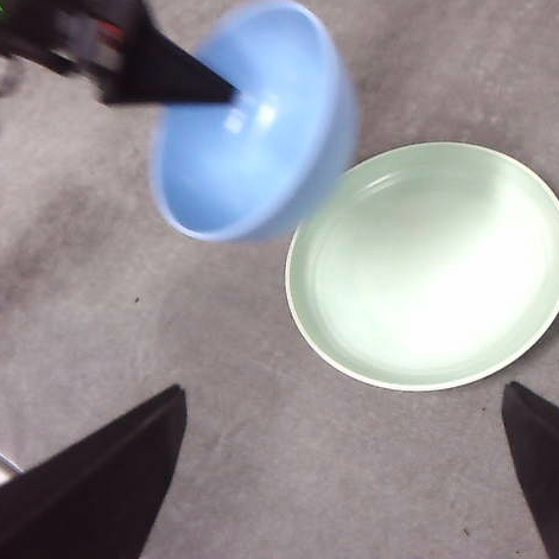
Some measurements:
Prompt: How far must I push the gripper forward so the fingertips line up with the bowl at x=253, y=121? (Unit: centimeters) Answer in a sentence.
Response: The remaining forward travel before the fingers are even with the bowl at x=253, y=121 is 28.1 centimeters.

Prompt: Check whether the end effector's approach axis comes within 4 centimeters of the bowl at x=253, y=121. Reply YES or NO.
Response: NO

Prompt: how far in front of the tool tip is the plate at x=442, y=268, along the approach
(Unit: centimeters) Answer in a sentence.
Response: Measured along the approach axis, the fingertips are short of the plate at x=442, y=268 by 25.9 centimeters.

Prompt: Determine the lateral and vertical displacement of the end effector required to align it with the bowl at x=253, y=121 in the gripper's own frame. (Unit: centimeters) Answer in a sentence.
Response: The in-plane displacement from the gripper axis to the bowl at x=253, y=121 amounts to 6.3 centimeters left and 3.5 centimeters up.

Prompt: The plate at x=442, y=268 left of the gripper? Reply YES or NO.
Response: NO

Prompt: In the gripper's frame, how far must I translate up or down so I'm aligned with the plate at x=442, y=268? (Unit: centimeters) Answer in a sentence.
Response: The gripper's vertical error to the plate at x=442, y=268, expressed in its own frame, is 6.6 centimeters down.

